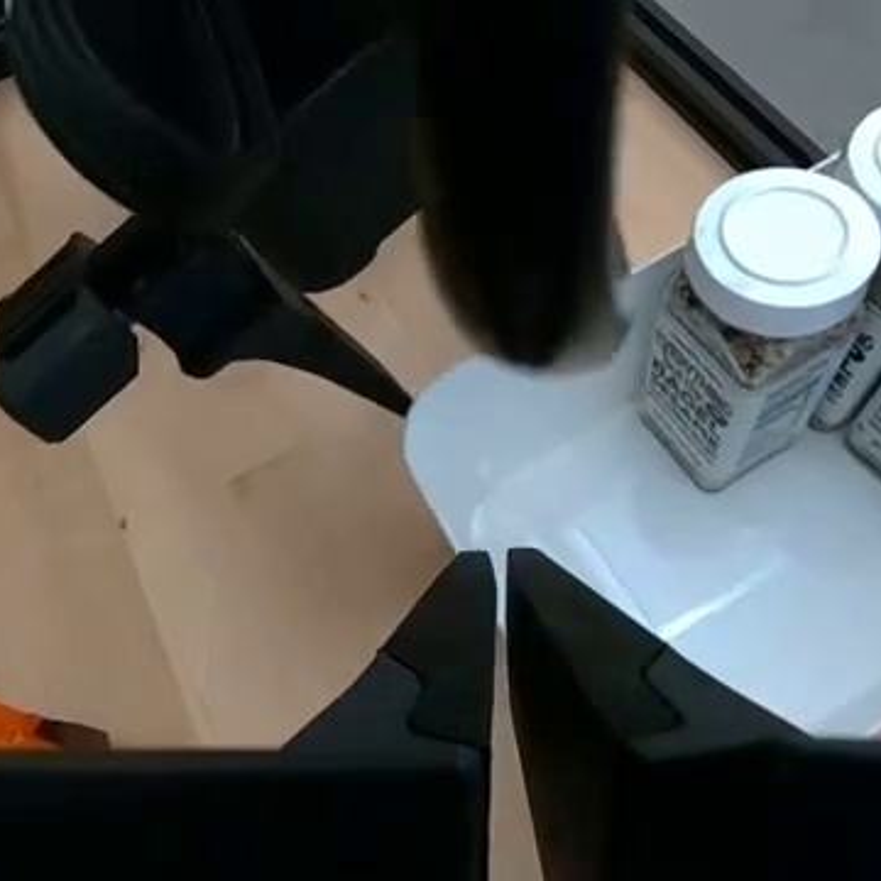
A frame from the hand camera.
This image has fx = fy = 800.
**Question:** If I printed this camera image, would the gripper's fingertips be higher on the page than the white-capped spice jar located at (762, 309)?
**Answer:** No

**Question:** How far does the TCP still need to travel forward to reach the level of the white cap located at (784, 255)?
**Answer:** 10.0 cm

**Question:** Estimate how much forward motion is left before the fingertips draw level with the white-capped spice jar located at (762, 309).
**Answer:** 9.5 cm

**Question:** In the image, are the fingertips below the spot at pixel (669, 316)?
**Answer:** Yes

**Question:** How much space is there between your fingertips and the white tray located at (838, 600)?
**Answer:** 19.9 cm

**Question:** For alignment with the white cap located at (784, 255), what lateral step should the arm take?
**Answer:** Right by 7.8 cm

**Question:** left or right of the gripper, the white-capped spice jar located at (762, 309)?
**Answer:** Right

